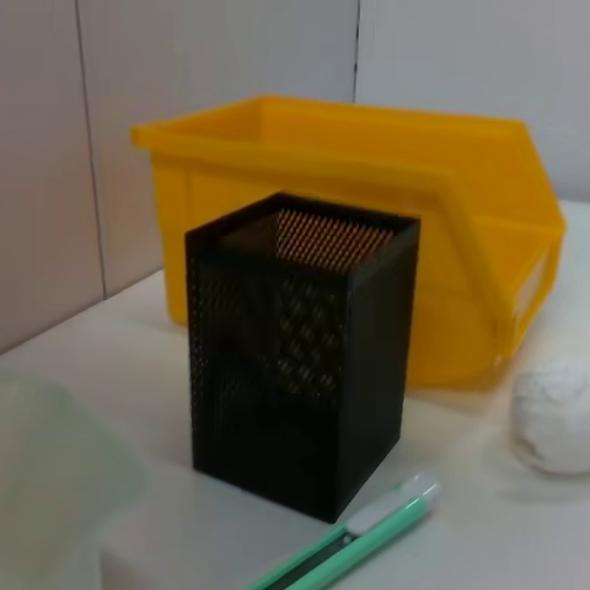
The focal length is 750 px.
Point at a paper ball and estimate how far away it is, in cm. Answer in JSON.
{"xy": [568, 417], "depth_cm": 31.9}
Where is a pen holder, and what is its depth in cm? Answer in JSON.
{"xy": [301, 370], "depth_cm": 28.5}
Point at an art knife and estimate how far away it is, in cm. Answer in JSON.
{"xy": [357, 542], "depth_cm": 28.2}
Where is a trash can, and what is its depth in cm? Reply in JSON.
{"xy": [418, 183], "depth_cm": 34.2}
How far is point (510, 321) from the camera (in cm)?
35.5
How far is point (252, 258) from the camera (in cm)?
28.0
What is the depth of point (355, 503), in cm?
31.7
